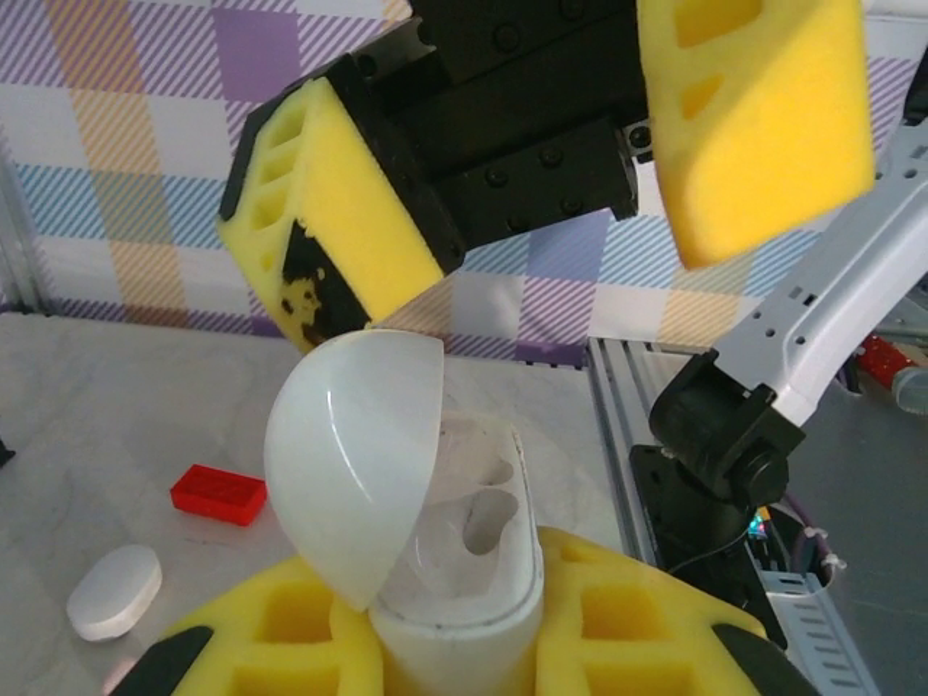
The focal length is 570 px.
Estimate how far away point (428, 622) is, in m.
0.056
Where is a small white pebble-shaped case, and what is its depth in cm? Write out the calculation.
Location: (108, 602)
Edge pixels: (90, 571), (143, 614)
Span in the image = sqrt((143 - 90)**2 + (614 - 571)**2) = 68 px
Real span ~ 4.5 cm
Distance = focal length * real span / span in the image = 570 * 4.5 / 68 = 37.7 cm
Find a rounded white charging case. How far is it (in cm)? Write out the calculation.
Location: (400, 496)
Edge pixels: (310, 354), (530, 666)
Span in the image = sqrt((530 - 310)**2 + (666 - 354)**2) = 382 px
Real span ~ 4.2 cm
Distance = focal length * real span / span in the image = 570 * 4.2 / 382 = 6.3 cm
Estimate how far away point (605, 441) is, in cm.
55.5
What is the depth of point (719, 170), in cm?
6.6
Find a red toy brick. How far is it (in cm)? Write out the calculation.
Location: (226, 496)
Edge pixels: (176, 483), (262, 505)
Span in the image = sqrt((262 - 176)**2 + (505 - 483)**2) = 89 px
Real span ~ 6.8 cm
Distance = focal length * real span / span in the image = 570 * 6.8 / 89 = 43.6 cm
